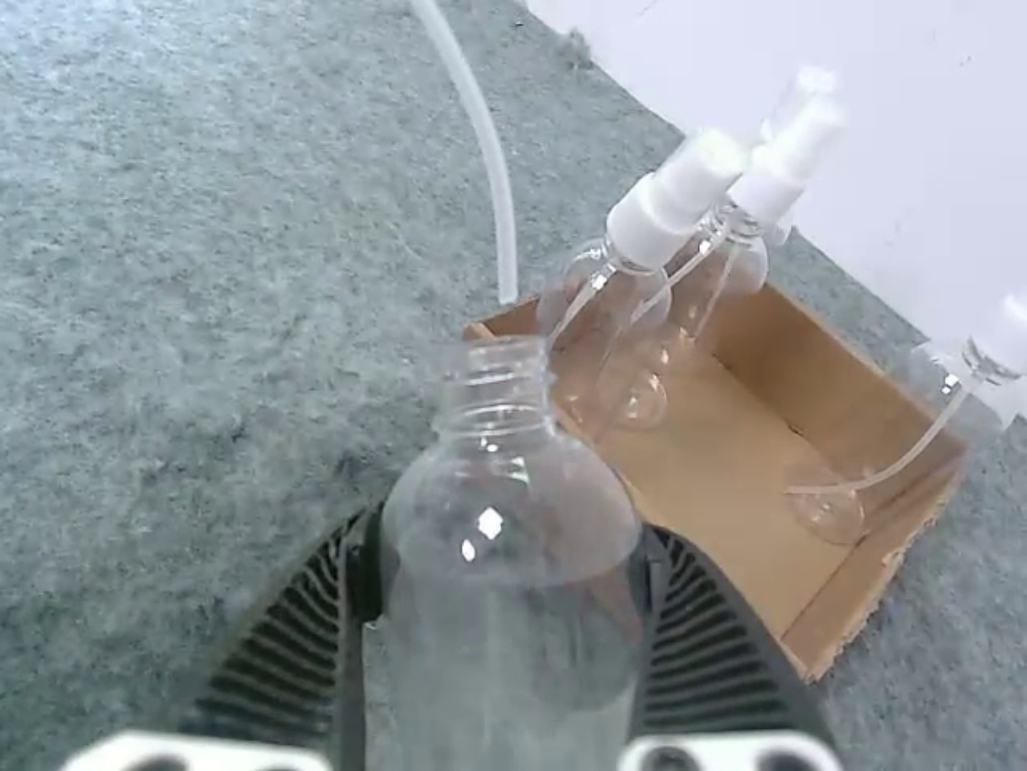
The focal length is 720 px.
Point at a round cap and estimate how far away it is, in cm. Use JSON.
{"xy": [661, 209], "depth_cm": 20.6}
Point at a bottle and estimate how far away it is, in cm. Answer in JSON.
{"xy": [530, 485], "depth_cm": 11.3}
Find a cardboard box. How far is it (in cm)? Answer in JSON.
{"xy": [758, 408], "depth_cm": 36.1}
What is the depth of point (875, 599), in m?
0.256
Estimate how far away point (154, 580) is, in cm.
22.2
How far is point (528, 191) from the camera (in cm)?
41.5
